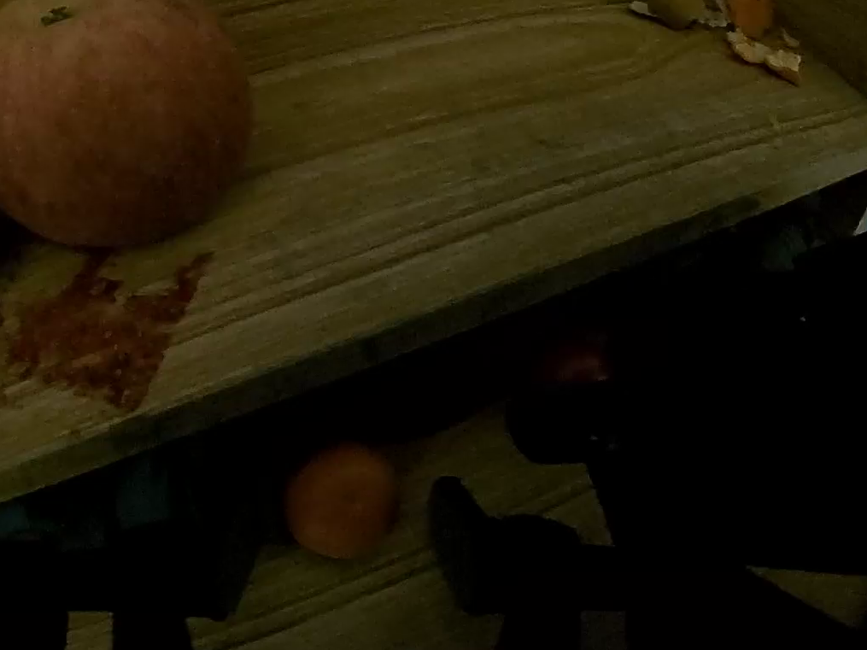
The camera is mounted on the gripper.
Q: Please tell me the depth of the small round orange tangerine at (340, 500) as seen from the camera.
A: ~5.8 inches.
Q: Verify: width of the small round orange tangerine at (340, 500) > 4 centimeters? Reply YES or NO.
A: NO.
